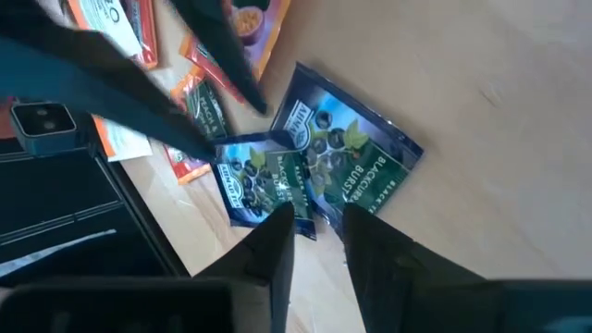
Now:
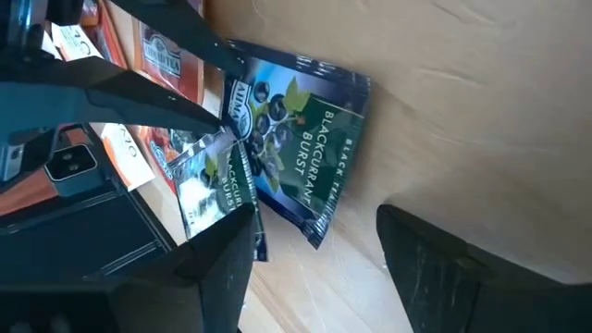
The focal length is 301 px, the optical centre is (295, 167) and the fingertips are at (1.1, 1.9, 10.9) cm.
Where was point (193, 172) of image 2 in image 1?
[236, 159]
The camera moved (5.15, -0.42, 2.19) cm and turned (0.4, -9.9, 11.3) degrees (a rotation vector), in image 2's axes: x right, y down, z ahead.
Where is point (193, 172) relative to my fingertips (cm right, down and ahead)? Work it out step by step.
In image 1: (236, 159)
Lens distortion: small
With the camera's turn undone = (236, 159) rotated by (-0.4, 9.9, -11.3) degrees = (288, 168)
Disparity in x = 288 − 193 = 95 px
Pixels from centre = 288 − 295 = -7 px
Depth = (focal length × move right − pixels from centre × move ahead) ÷ disparity = (301 × 5.15 − (-7) × 2.19) ÷ 95 = (1550.15 − (-15.33)) ÷ 95 = 1565.48 ÷ 95 = 16.5 cm
Right of the camera = (x − centre x) × depth ÷ focal length = (193 − 295) × 16.5 ÷ 301 = -5.6 cm
Down from the camera = (y − centre y) × depth ÷ focal length = (172 − 167) × 16.5 ÷ 301 = 0.3 cm
Offset = (right, down, depth) − fingertips = (-5.6, 0.3, 16.5) − (1.1, 1.9, 10.9) = (-6.7, -1.6, 5.6) cm
If I closed now, would that point be between the fingertips? no
